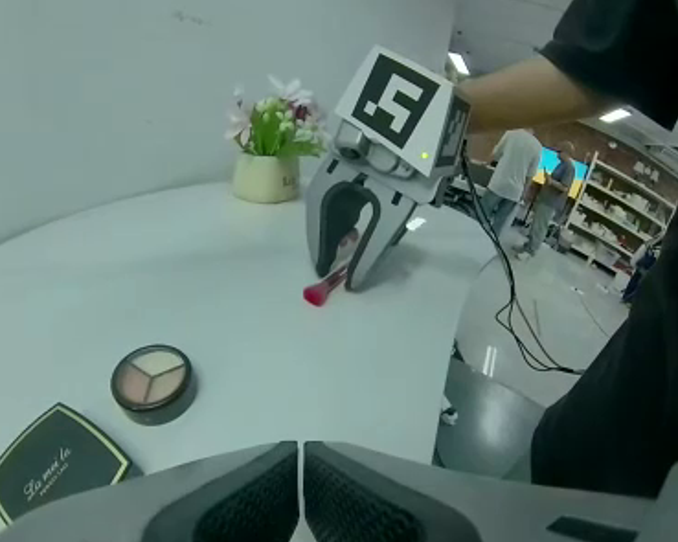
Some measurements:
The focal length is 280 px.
* **3D dist the compact at pixel (54, 465) to pixel (111, 186):** 0.456 metres
* **pixel (151, 289)–pixel (248, 327) distance:** 0.106 metres
* **front-most of pixel (254, 129), pixel (173, 392):** pixel (173, 392)
